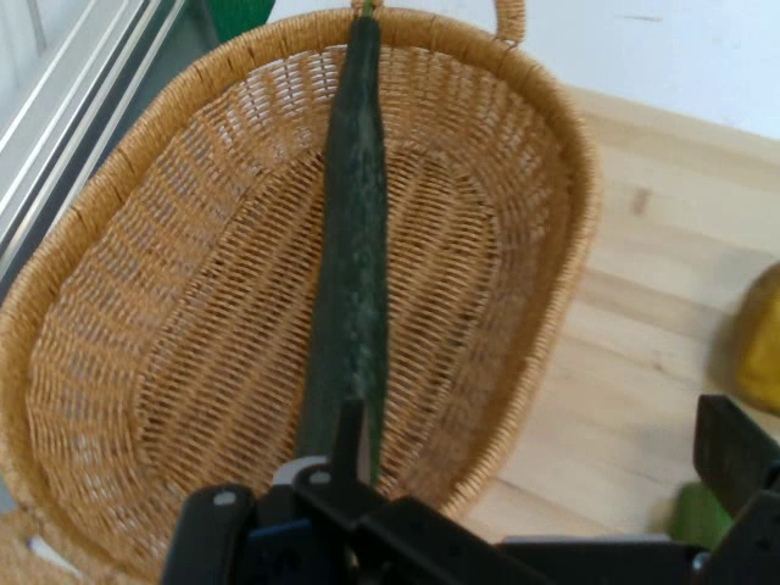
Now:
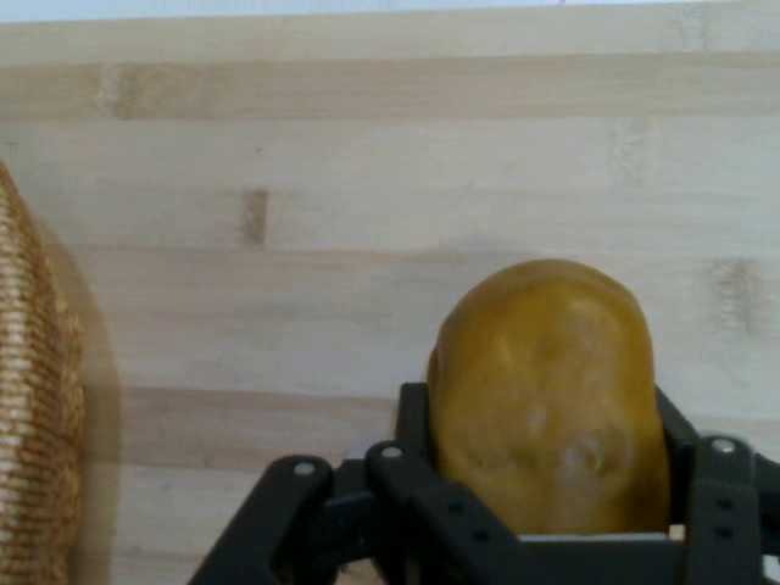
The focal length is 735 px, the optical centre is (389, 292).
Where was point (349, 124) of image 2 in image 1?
[702, 174]
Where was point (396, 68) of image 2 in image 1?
[734, 156]
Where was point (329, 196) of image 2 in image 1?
[684, 204]
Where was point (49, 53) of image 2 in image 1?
hidden
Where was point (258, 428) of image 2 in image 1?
[626, 295]
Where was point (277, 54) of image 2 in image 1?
[668, 130]
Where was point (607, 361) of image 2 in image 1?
out of view
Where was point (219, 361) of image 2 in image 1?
[609, 260]
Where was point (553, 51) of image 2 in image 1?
out of view
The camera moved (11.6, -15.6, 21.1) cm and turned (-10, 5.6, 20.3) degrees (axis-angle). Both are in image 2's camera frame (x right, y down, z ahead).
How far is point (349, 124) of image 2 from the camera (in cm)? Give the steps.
Same point in image 1: (702, 174)
Lens distortion: small
Without the rotation = (702, 174) rotated by (10, -5.6, -20.3) degrees = (553, -47)
Shift in x = 553 − 349 = 204 px
Pixels from centre = 553 − 389 = 164 px
Depth = (focal length × move right − pixels from centre × move ahead) / shift = (735 × 11.6 − 164 × 21.1) / 204 = (8526 − 3460.4) / 204 = 5065.6 / 204 = 24.8 cm
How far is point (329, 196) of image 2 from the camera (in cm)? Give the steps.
Same point in image 1: (684, 204)
Lens distortion: small
Without the rotation = (684, 204) rotated by (10, -5.6, -20.3) degrees = (545, -10)
Shift in x = 545 − 329 = 216 px
Pixels from centre = 545 − 389 = 156 px
Depth = (focal length × move right − pixels from centre × move ahead) / shift = (735 × 11.6 − 156 × 21.1) / 216 = (8526 − 3291.6) / 216 = 5234.4 / 216 = 24.2 cm
